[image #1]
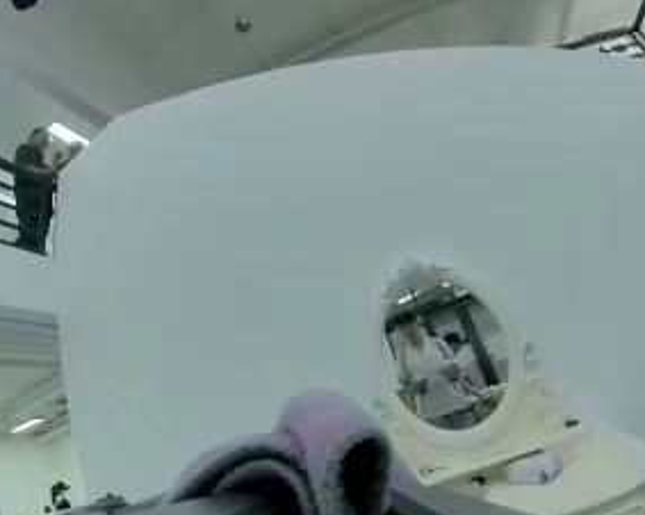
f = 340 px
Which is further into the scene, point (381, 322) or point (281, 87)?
point (281, 87)
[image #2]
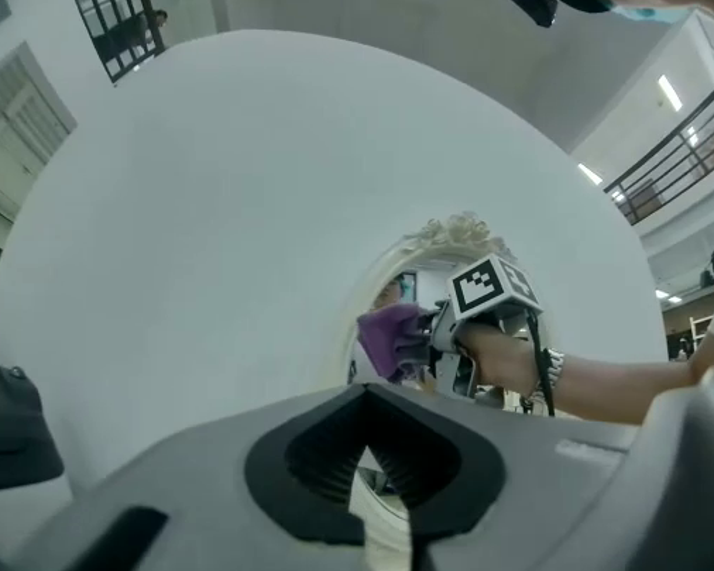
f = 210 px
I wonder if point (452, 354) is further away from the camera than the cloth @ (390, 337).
no
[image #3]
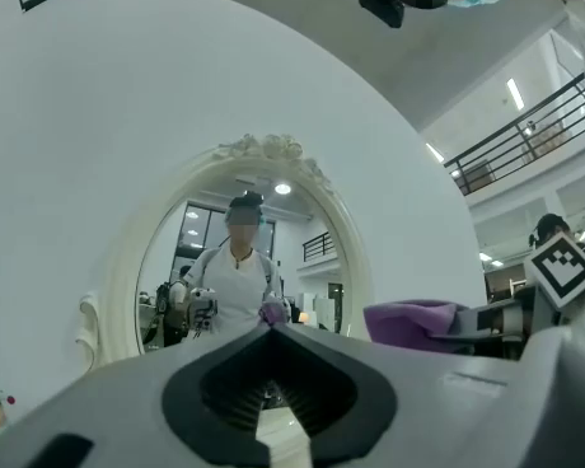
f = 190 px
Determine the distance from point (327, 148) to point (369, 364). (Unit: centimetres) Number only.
60
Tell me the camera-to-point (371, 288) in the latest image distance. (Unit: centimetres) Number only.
47
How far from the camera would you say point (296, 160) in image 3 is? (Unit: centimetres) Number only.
45
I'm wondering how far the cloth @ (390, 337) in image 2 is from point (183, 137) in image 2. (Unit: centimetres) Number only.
80
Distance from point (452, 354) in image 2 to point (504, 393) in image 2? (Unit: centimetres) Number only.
9
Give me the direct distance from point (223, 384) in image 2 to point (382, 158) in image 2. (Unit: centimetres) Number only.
60
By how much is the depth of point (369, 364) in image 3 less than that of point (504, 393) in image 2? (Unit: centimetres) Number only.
14
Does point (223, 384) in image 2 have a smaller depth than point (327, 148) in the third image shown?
yes
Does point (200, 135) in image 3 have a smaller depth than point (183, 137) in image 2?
yes
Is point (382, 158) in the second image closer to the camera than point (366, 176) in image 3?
yes
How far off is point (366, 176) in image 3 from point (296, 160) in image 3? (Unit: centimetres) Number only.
30
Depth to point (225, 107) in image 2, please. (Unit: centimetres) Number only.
53
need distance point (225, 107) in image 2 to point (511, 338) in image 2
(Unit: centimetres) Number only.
97
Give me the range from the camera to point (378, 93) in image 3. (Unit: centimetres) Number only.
117
